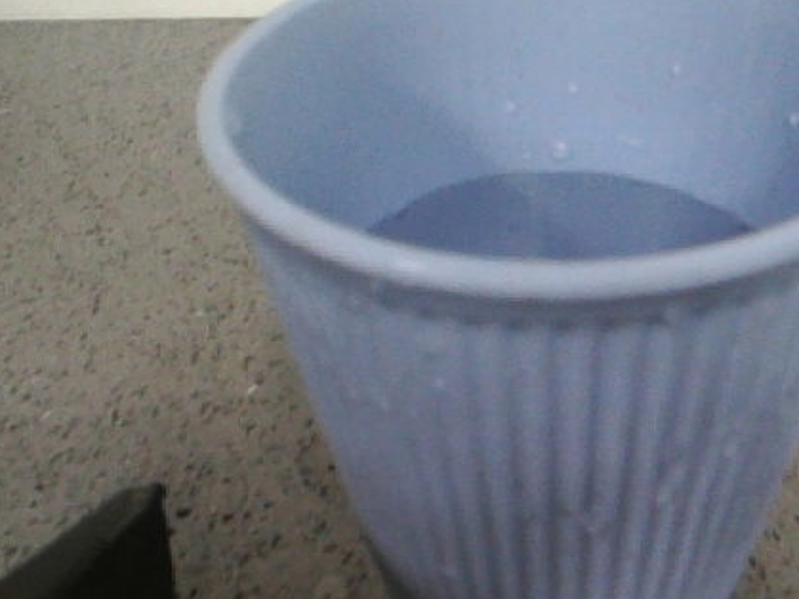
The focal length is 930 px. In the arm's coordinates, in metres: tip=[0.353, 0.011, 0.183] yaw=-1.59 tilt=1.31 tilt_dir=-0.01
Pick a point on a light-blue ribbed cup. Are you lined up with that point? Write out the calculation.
Light-blue ribbed cup: pixel (588, 424)
Where the gripper would land if lowered straight down: (508, 580)
Offset right in the image ~ 0.010 m
Offset up in the image ~ -0.011 m (measured parallel to the ground, though from here the point appears above the landing spot)
Image right, in the arm's axes = (cos(yaw), sin(yaw)) = (cos(-1.59), sin(-1.59)) = (-0.019, -1.000)
Image up, in the arm's axes = (-sin(yaw), cos(yaw)) = (1.000, -0.019)
Move = offset right * image right + offset up * image up = 0.010 * (-0.019, -1.000) + (-0.011) * (1.000, -0.019) = (-0.011, -0.010) m
New position = tip + move = (0.353, 0.011) + (-0.011, -0.010) = (0.342, 0.001) m
Length of the move = sqrt((-0.011)**2 + (-0.010)**2) = 0.015 m
Lined up (within 0.02 m)? 0.015 < 0.02, so yes
